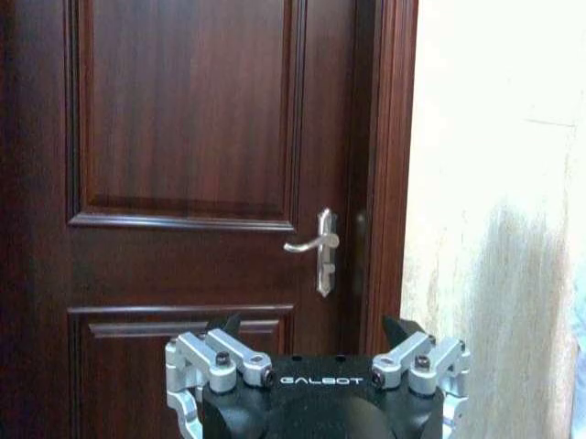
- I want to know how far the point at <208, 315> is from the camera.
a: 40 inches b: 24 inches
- b
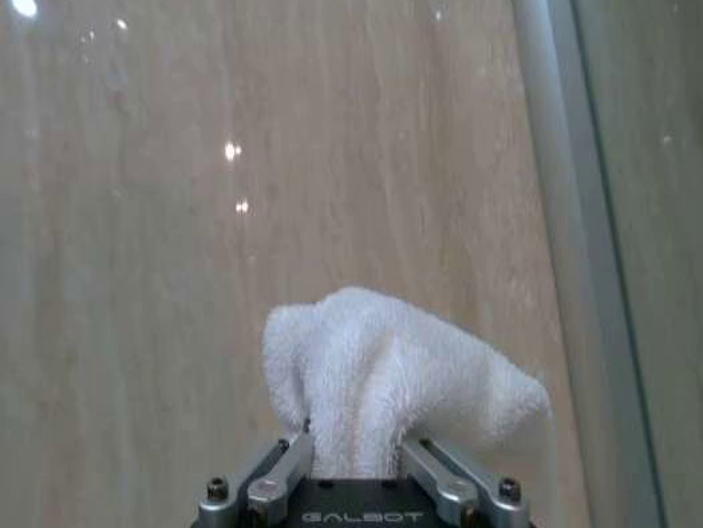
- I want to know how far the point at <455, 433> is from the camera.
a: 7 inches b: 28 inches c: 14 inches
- a
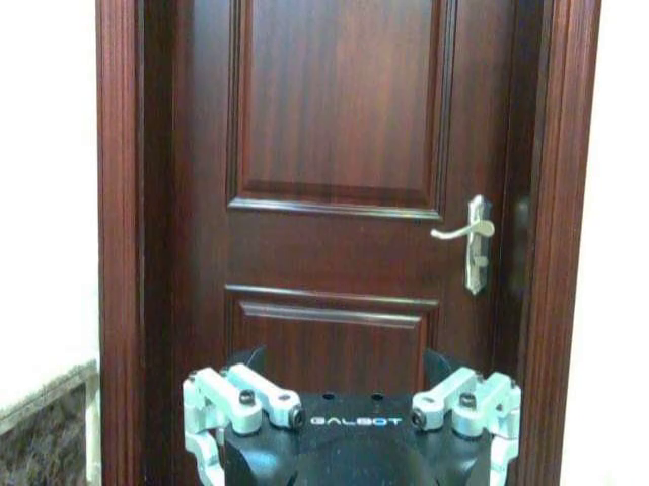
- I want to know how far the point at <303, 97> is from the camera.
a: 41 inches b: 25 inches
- b
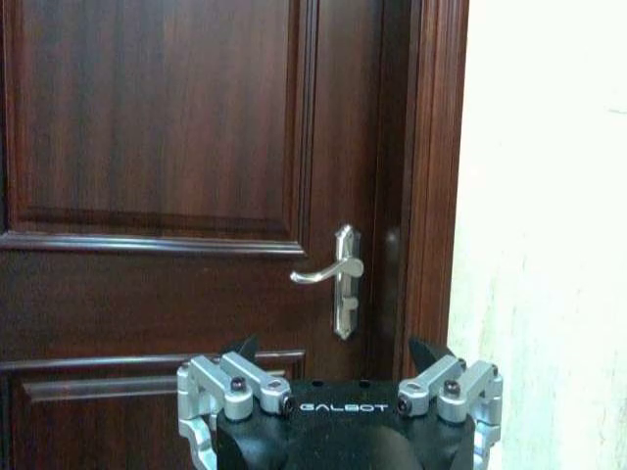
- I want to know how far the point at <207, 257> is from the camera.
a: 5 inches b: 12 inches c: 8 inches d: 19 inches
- d
